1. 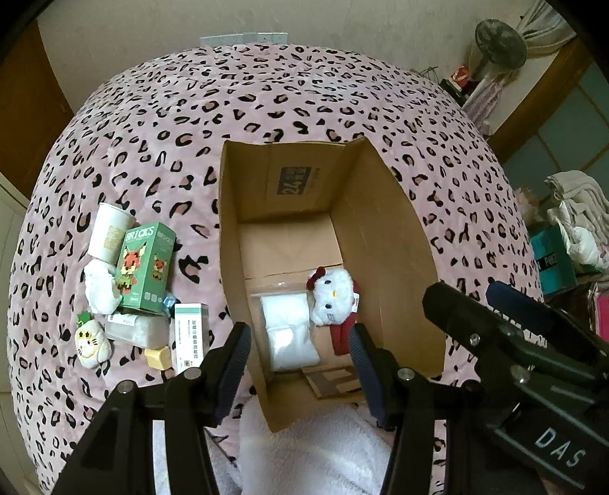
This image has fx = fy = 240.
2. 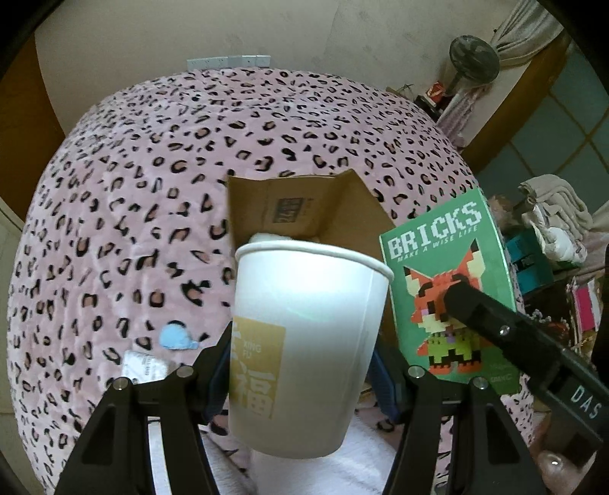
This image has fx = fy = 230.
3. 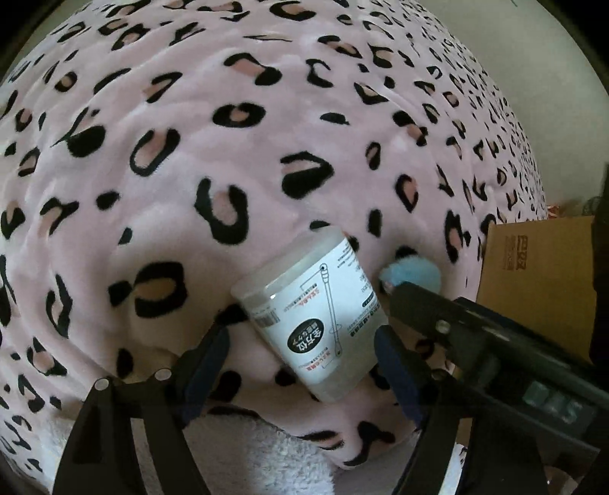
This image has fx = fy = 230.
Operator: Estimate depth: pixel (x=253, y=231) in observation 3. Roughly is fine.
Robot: 12 cm
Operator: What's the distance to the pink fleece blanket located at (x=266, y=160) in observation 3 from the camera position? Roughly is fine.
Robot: 12 cm
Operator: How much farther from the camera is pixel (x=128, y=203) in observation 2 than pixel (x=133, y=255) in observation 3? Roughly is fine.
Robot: 24 cm
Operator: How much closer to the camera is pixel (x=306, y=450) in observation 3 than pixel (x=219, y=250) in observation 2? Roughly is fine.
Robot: 24 cm
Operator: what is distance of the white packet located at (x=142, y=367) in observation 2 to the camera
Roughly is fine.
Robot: 24 cm
